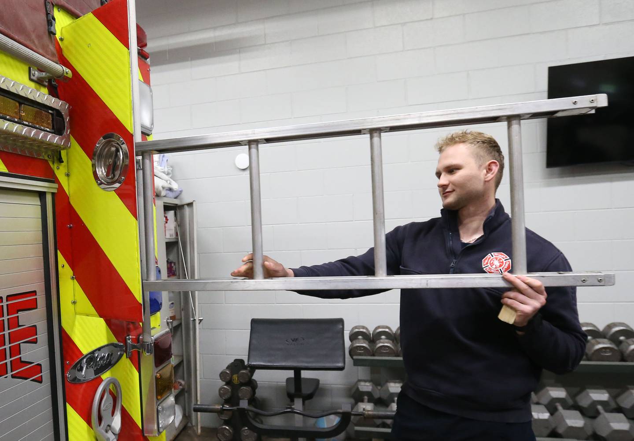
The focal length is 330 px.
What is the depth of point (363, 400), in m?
2.203
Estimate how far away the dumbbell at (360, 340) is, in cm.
213.3
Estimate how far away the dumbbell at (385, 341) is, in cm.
213.7
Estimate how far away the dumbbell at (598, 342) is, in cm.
190.9
